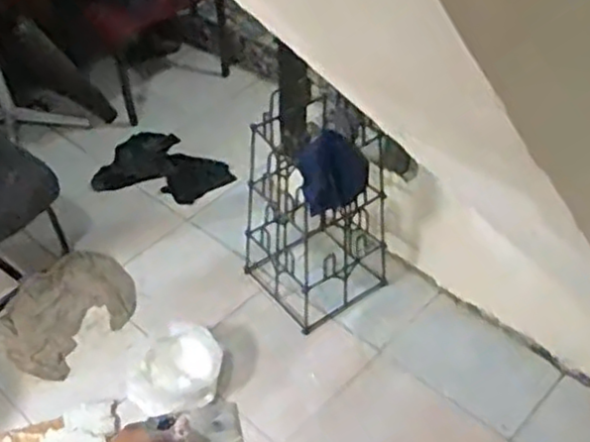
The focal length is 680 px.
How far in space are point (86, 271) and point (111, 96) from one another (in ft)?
2.92

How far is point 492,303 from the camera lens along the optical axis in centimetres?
195.3

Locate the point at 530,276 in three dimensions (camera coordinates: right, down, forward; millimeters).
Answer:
(630, 156, 1891)

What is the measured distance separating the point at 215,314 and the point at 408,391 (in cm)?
58.9

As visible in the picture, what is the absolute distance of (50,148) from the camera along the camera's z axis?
2.54m

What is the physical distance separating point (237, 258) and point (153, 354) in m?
0.44

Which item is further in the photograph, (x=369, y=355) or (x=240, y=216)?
(x=240, y=216)

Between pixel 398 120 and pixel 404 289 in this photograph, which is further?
pixel 404 289

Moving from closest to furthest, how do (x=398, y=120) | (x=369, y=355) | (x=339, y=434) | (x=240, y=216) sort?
(x=398, y=120)
(x=339, y=434)
(x=369, y=355)
(x=240, y=216)

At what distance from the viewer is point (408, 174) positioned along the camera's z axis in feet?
6.28

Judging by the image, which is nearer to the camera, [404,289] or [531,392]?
[531,392]

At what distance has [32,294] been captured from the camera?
2.02 metres

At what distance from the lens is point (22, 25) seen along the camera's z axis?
2569 mm

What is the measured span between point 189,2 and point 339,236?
133.7cm

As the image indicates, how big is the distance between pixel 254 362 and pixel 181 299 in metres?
0.33

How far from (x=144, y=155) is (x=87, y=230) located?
1.331ft

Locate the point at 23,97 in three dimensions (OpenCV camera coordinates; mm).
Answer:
(-1066, -481, 2670)

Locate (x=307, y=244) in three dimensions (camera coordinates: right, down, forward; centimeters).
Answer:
(3.5, 6.9, 195.8)

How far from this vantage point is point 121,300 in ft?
6.56

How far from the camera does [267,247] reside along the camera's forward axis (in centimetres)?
198.0

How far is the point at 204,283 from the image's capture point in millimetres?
2031

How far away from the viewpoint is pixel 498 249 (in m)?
1.92

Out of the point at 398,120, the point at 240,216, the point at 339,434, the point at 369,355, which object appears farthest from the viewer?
the point at 240,216
